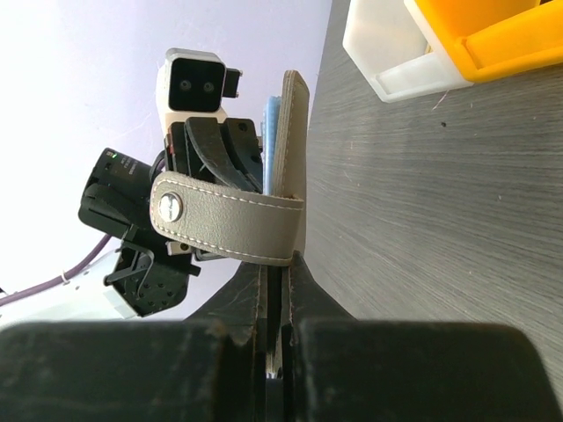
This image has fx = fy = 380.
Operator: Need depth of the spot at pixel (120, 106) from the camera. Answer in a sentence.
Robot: The camera is separated from the spot at pixel (120, 106) by 0.721 m.
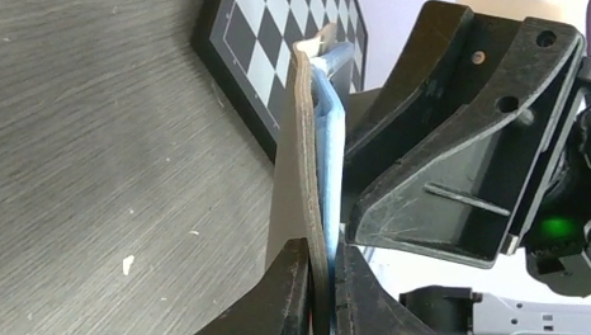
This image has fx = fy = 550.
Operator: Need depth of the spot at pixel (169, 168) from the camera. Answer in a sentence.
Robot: The camera is separated from the spot at pixel (169, 168) by 0.324 m.
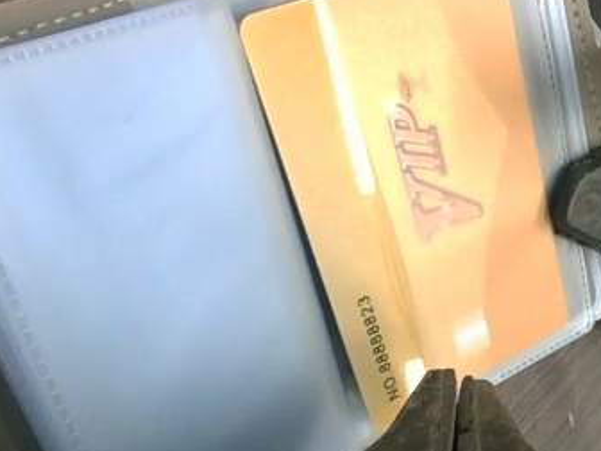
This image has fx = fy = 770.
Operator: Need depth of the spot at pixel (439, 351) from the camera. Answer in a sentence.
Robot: The camera is separated from the spot at pixel (439, 351) by 0.160 m.
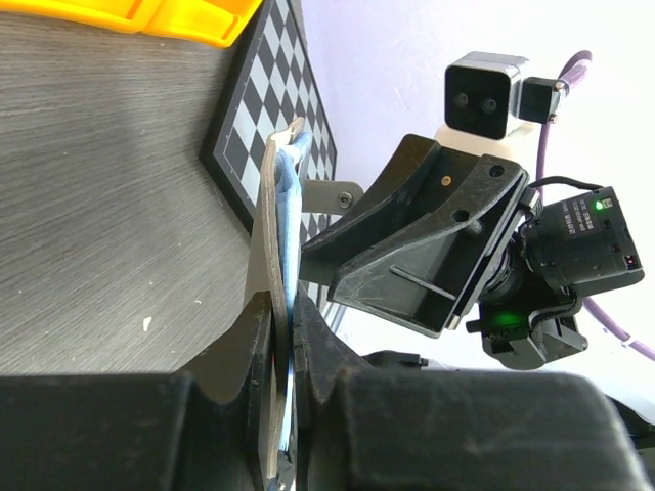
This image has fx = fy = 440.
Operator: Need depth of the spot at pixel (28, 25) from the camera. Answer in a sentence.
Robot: The camera is separated from the spot at pixel (28, 25) by 0.209 m.
